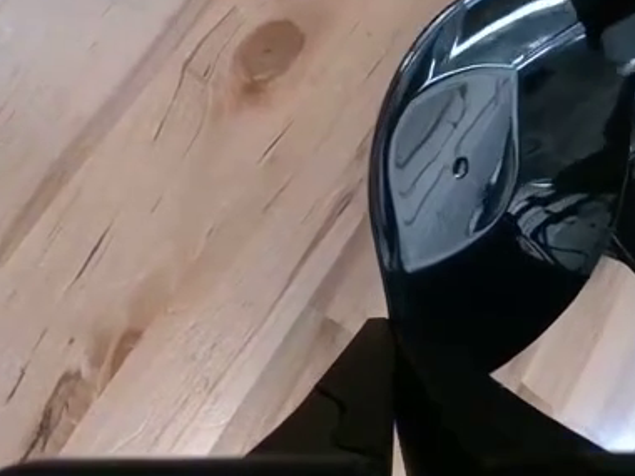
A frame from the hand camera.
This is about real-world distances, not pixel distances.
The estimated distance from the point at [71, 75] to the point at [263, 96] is 58 mm.
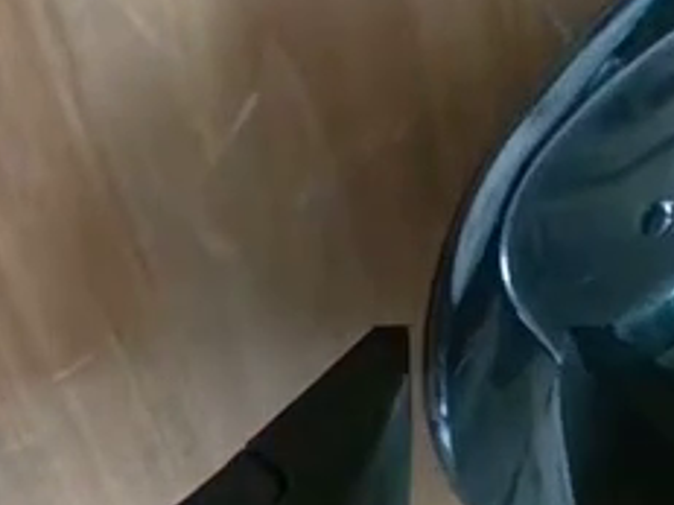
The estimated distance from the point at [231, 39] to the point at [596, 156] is 41 mm.
